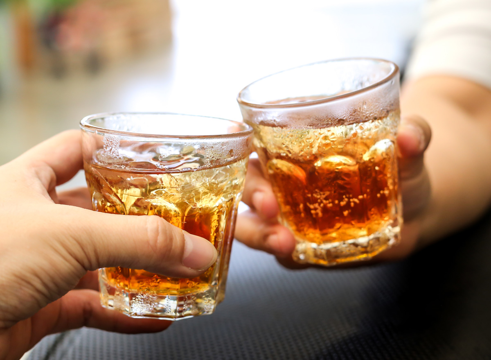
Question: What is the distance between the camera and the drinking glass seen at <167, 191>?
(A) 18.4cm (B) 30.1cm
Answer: (B) 30.1cm

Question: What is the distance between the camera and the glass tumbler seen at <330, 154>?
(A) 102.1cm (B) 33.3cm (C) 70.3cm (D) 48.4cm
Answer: (B) 33.3cm

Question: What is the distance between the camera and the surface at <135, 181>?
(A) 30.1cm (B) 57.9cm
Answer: (A) 30.1cm

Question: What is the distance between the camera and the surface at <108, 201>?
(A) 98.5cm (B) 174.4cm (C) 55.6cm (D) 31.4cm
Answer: (D) 31.4cm

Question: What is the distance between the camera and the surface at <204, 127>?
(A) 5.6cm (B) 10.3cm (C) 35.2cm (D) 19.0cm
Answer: (C) 35.2cm

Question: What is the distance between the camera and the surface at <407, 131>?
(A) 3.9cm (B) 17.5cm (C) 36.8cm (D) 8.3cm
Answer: (C) 36.8cm

